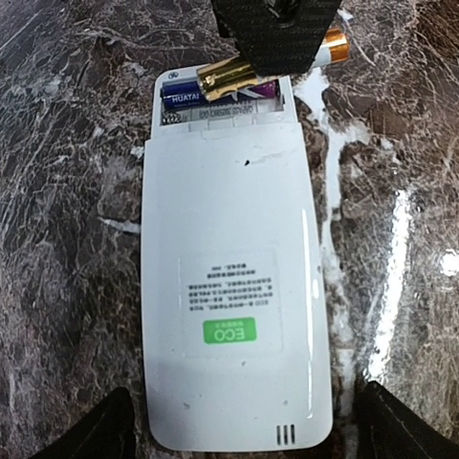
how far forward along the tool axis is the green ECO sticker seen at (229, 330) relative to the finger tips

The fingertips would draw level with the green ECO sticker seen at (229, 330) after a forward move of 0.007 meters.

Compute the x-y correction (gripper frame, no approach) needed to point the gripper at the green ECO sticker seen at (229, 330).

The in-plane displacement from the gripper axis to the green ECO sticker seen at (229, 330) amounts to 0.005 meters left and 0.026 meters up.

